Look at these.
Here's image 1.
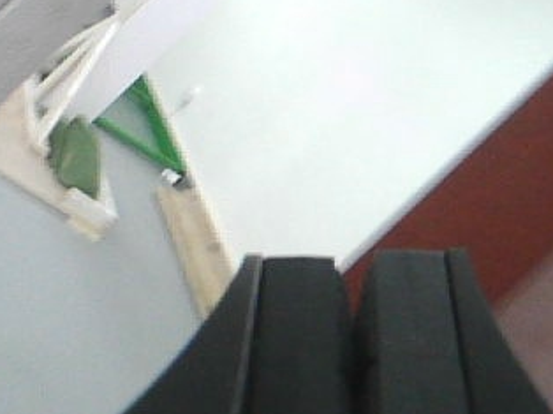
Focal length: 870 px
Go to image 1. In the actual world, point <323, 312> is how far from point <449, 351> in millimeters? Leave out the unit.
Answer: 15
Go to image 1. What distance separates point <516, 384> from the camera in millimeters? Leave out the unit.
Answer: 88
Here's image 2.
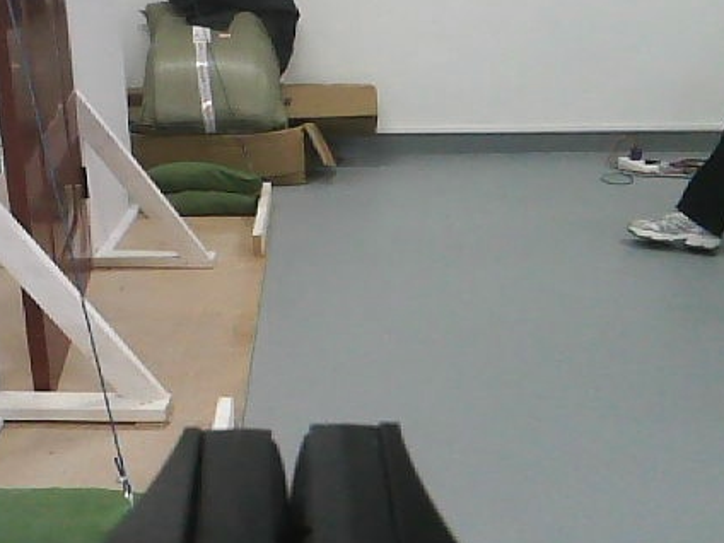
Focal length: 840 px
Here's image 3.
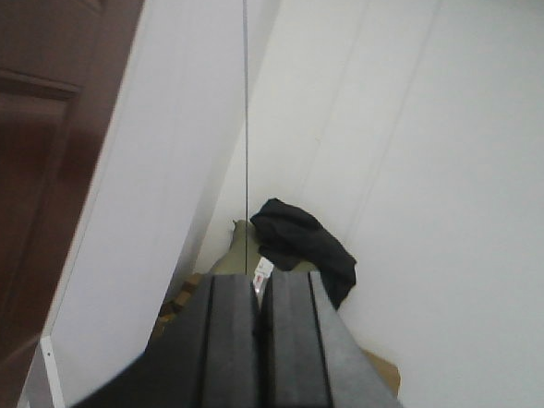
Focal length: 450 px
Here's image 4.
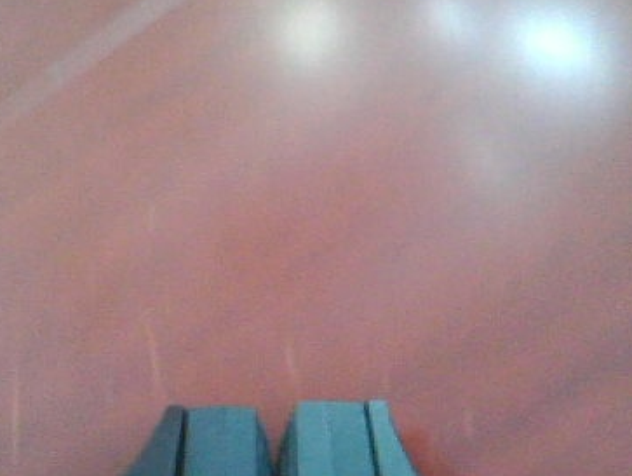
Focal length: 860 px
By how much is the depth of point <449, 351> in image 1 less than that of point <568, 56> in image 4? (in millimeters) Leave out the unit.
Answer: 69
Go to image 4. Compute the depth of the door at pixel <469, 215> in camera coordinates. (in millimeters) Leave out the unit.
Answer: 153
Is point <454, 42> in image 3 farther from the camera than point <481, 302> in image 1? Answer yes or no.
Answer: Yes.
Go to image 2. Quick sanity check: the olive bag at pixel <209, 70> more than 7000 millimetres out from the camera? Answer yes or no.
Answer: No.
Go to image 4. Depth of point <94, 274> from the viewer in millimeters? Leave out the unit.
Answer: 170
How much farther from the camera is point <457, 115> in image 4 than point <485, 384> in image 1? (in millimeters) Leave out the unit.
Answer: 75
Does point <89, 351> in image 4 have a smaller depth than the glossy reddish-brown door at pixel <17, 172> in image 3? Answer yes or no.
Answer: Yes.
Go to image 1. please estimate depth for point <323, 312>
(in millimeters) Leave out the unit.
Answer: 100
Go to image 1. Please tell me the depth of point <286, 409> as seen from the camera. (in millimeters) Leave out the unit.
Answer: 87
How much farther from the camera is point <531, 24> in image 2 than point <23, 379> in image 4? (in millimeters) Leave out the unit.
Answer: 3852
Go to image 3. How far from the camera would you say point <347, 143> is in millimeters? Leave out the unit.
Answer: 2439
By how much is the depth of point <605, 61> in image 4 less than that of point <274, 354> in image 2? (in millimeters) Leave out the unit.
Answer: 2016
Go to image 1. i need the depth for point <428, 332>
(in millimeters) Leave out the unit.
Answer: 94
